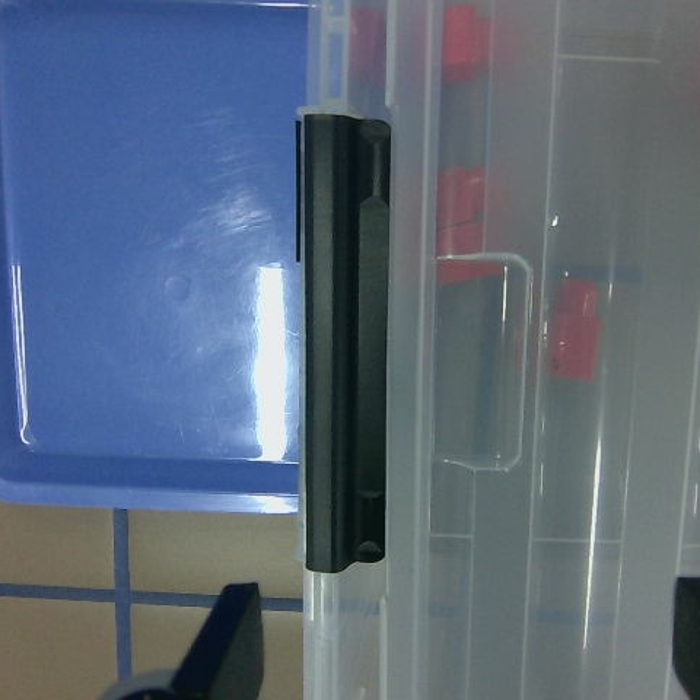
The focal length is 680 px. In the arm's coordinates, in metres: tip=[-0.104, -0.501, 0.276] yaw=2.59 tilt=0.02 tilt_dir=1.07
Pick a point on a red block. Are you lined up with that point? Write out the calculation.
Red block: at (573, 327)
Where the gripper would land: (433, 387)
Gap right in the picture ≈ 0.086 m
Gap up in the picture ≈ 0.035 m
Picture right, in the arm's axes = (cos(yaw), sin(yaw)) = (cos(2.59), sin(2.59)) = (-0.852, 0.524)
Picture up, in the arm's axes = (-sin(yaw), cos(yaw)) = (-0.524, -0.852)
Move = gap right × picture right + gap up × picture up = 0.086 × (-0.852, 0.524) + 0.035 × (-0.524, -0.852) = (-0.092, 0.015) m
Target = tip + move = (-0.104, -0.501) + (-0.092, 0.015) = (-0.196, -0.486) m
Length of the move = √((-0.092)² + 0.015²) = 0.093 m
Lined up (within 0.02 m)? 0.093 ≥ 0.02, so no
